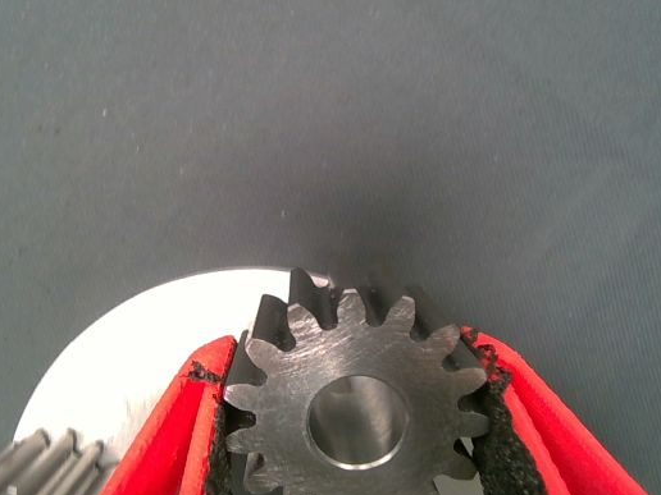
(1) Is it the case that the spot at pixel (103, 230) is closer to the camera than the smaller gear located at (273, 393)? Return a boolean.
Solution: False
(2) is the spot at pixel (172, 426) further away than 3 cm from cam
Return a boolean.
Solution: True
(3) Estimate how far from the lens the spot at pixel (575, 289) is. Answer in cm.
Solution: 13.8 cm
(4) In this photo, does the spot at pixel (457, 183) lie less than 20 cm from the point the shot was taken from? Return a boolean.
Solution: True
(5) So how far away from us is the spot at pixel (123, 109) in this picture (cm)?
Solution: 12.2 cm
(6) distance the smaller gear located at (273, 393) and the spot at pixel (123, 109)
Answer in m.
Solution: 0.087 m
